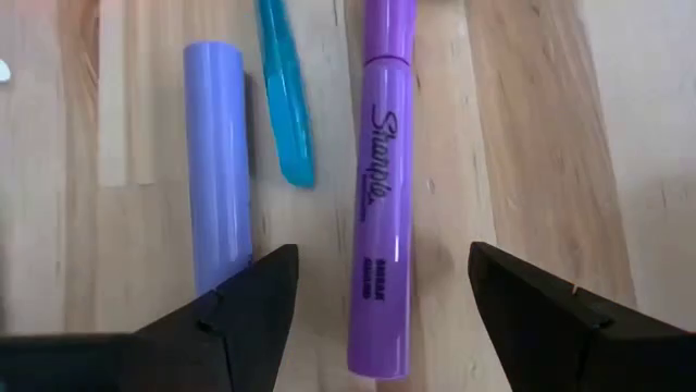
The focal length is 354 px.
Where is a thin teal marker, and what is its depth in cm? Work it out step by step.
Location: (285, 98)
Edges: (266, 97), (305, 91)
Span in pixels = √((305 - 266)² + (97 - 91)²) = 39 px
Physical span ≈ 1.2 cm
Distance from the camera = focal length · physical span / span in pixels = 354 · 1.2 / 39 = 10.9 cm
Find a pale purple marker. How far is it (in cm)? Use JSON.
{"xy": [218, 152], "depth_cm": 9.8}
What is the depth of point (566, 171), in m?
0.12
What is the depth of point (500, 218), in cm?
11.3
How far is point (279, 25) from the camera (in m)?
0.11
